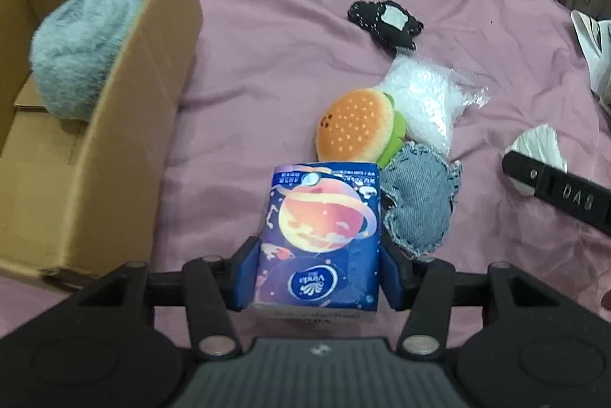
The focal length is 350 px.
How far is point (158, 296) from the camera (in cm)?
8.7
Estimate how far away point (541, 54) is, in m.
0.326
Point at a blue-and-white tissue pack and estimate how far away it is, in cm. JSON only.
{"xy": [322, 232], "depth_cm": 13.6}
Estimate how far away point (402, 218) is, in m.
0.192
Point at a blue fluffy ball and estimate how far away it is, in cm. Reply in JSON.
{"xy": [78, 42], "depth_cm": 15.2}
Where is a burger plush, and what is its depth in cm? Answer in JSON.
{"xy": [363, 126], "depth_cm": 19.6}
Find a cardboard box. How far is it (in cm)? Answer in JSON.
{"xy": [54, 202], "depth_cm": 17.5}
